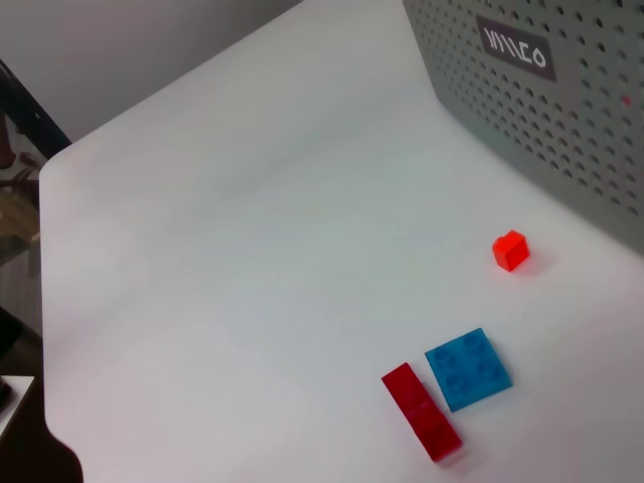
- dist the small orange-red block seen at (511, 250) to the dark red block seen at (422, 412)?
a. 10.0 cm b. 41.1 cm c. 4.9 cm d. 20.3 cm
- a
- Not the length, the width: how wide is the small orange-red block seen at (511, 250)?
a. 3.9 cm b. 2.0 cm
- b
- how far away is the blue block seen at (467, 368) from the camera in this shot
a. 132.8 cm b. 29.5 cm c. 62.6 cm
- b
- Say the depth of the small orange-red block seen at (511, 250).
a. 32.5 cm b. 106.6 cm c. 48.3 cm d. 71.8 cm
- a
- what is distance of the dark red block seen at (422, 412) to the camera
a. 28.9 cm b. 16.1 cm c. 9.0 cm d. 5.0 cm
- a
